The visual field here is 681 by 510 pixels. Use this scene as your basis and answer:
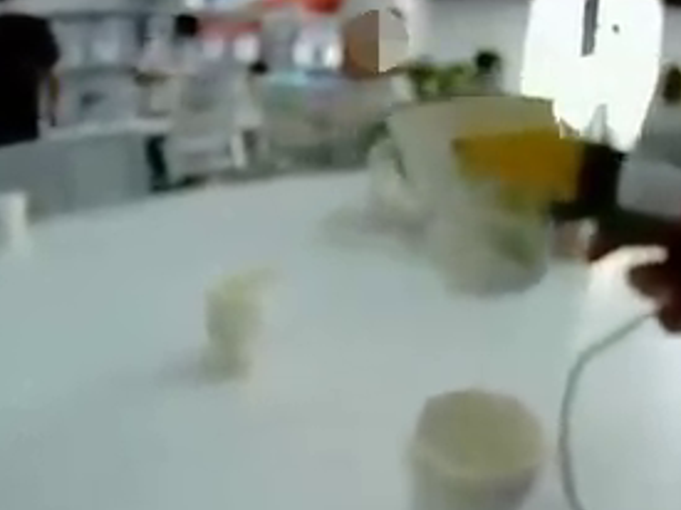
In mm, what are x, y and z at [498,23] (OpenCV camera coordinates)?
(2085, -3230, 6530)

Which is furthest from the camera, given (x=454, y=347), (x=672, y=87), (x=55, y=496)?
(x=454, y=347)

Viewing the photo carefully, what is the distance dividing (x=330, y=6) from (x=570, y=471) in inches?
294.47

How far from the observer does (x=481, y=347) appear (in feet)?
1.949

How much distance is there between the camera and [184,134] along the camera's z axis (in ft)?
10.716

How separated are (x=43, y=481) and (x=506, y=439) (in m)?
0.347

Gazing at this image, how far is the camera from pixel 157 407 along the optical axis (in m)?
0.453

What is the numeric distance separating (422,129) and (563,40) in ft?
22.514

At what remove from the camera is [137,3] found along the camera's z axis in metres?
5.294

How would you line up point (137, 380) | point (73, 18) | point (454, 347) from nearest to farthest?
point (137, 380) → point (454, 347) → point (73, 18)

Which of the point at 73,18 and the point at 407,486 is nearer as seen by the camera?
the point at 407,486

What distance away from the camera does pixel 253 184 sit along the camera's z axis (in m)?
1.444

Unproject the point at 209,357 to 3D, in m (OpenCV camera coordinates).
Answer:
(-0.141, 0.107, 0.546)

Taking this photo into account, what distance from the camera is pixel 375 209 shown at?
47.58 inches

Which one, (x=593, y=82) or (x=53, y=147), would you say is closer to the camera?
(x=53, y=147)

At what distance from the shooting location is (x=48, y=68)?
2286mm

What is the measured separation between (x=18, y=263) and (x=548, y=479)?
880mm

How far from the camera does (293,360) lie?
0.548 metres

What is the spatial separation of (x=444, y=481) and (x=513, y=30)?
23.886ft

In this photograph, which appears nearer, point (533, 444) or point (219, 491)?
point (533, 444)

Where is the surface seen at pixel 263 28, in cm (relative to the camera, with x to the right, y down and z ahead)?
(-101.1, -296.1, 638.6)

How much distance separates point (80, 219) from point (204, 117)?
2407 millimetres

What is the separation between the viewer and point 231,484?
1.199ft
